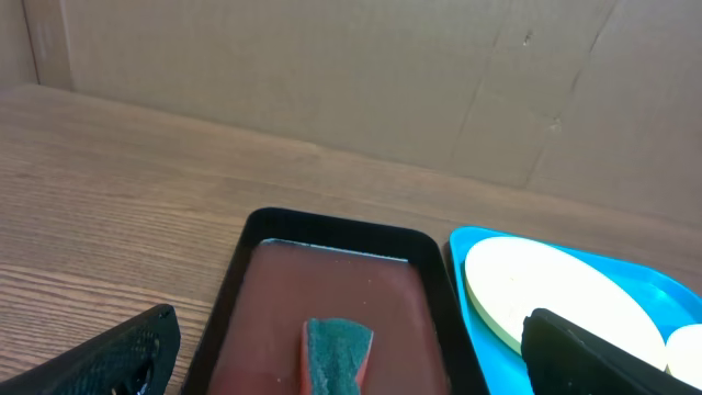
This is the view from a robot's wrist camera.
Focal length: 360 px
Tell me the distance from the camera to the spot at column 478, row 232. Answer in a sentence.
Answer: Relative to the camera, the spot at column 478, row 232 sits at a depth of 0.446 m.
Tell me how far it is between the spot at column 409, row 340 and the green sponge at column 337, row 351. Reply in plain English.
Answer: Straight-line distance, the spot at column 409, row 340 to the green sponge at column 337, row 351: 0.077 m.
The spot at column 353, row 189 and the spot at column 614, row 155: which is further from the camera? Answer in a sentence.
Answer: Of the spot at column 353, row 189 and the spot at column 614, row 155, the one farther from the camera is the spot at column 614, row 155.
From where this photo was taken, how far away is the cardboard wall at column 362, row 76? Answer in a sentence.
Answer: The estimated depth of the cardboard wall at column 362, row 76 from the camera is 0.540 m.
